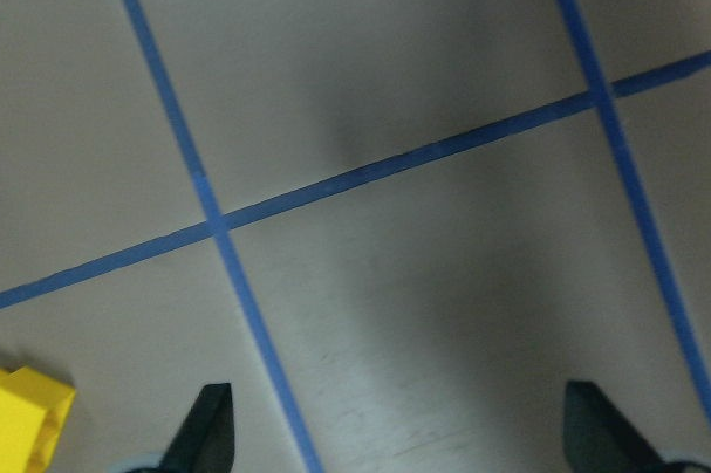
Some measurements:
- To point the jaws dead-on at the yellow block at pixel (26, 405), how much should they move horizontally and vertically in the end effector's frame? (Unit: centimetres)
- 20.7cm to the left, 8.3cm down
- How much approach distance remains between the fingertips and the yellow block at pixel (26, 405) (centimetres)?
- 14.4cm
